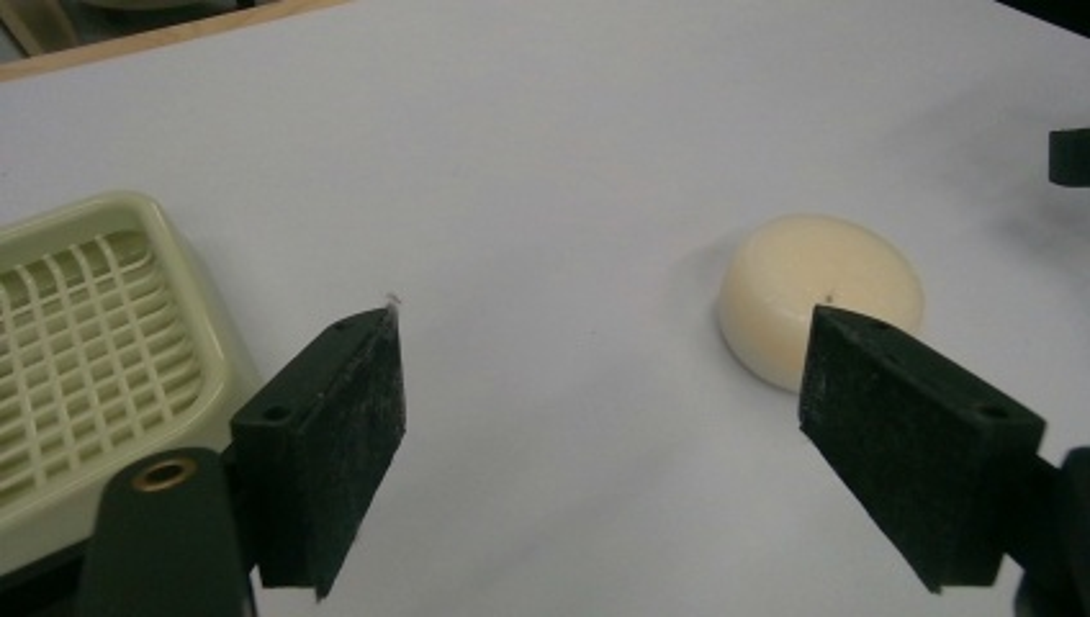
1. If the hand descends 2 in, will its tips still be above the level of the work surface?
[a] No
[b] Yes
b
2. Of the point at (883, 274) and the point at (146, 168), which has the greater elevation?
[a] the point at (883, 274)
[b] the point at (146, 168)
a
